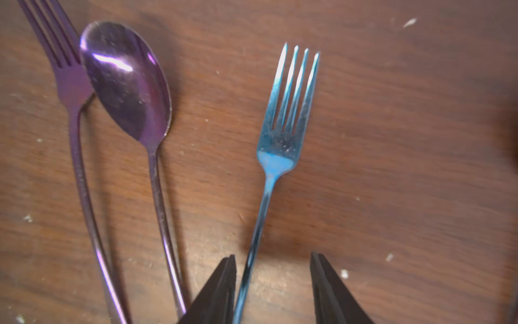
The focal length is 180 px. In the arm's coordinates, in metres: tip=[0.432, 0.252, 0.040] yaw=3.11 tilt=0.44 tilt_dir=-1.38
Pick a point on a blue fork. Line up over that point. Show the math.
Blue fork: pixel (282, 134)
Going straight down, the gripper lands at: (265, 252)
Error right in the picture: about 0.010 m
Error up in the picture: about 0.064 m
Picture right, in the arm's axes = (cos(yaw), sin(yaw)) = (cos(3.11), sin(3.11)) = (-1.000, 0.032)
Picture up, in the arm's axes = (-sin(yaw), cos(yaw)) = (-0.032, -1.000)
Move = error right * picture right + error up * picture up = 0.010 * (-1.000, 0.032) + 0.064 * (-0.032, -1.000) = (-0.012, -0.064) m
New position = tip + move = (0.432, 0.252) + (-0.012, -0.064) = (0.420, 0.188) m
Length of the move = sqrt((-0.012)^2 + (-0.064)^2) = 0.065 m
Lined up already (within 0.02 m)? 0.065 >= 0.02, so no
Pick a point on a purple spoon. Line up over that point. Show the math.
Purple spoon: pixel (126, 81)
Going straight down, the gripper lands at: (265, 252)
Error right in the picture: about -0.068 m
Error up in the picture: about 0.088 m
Picture right, in the arm's axes = (cos(yaw), sin(yaw)) = (cos(3.11), sin(3.11)) = (-1.000, 0.032)
Picture up, in the arm's axes = (-sin(yaw), cos(yaw)) = (-0.032, -1.000)
Move = error right * picture right + error up * picture up = -0.068 * (-1.000, 0.032) + 0.088 * (-0.032, -1.000) = (0.065, -0.090) m
New position = tip + move = (0.432, 0.252) + (0.065, -0.090) = (0.497, 0.162) m
Length of the move = sqrt(0.065^2 + (-0.090)^2) = 0.111 m
Lined up already (within 0.02 m)? 0.111 >= 0.02, so no
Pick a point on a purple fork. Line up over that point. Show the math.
Purple fork: pixel (64, 70)
Going straight down, the gripper lands at: (265, 252)
Error right in the picture: about -0.115 m
Error up in the picture: about 0.098 m
Picture right, in the arm's axes = (cos(yaw), sin(yaw)) = (cos(3.11), sin(3.11)) = (-1.000, 0.032)
Picture up, in the arm's axes = (-sin(yaw), cos(yaw)) = (-0.032, -1.000)
Move = error right * picture right + error up * picture up = -0.115 * (-1.000, 0.032) + 0.098 * (-0.032, -1.000) = (0.112, -0.102) m
New position = tip + move = (0.432, 0.252) + (0.112, -0.102) = (0.544, 0.150) m
Length of the move = sqrt(0.112^2 + (-0.102)^2) = 0.151 m
Lined up already (within 0.02 m)? 0.151 >= 0.02, so no
